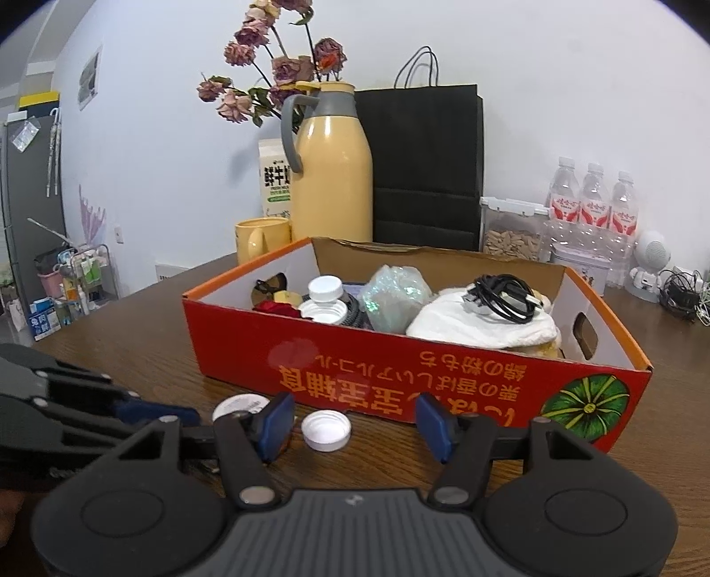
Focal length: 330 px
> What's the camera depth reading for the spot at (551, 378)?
154 mm
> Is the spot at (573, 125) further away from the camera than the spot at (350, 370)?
yes
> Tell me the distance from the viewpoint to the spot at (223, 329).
219 mm
